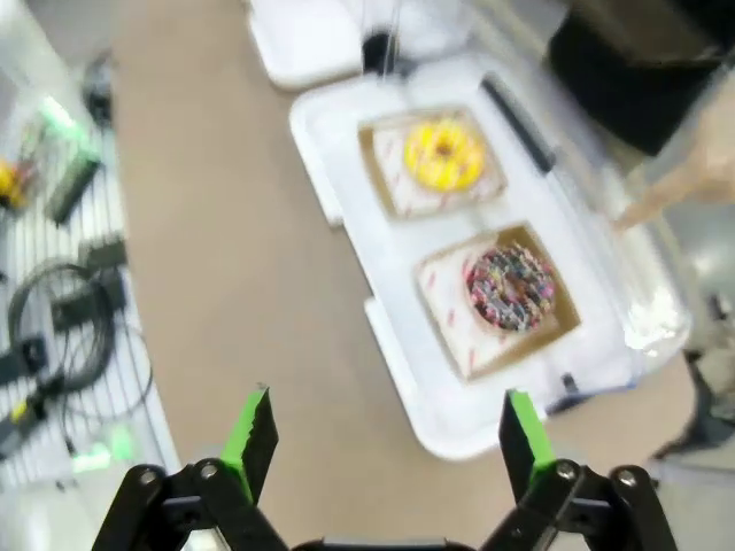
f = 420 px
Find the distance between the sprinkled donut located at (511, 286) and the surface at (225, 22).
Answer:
My estimate is 61 cm.
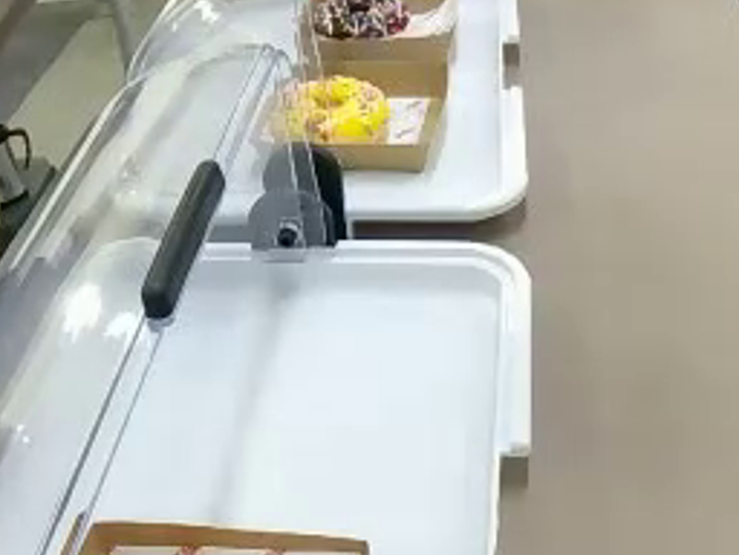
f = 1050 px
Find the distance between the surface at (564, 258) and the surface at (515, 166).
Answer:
My estimate is 8 cm.
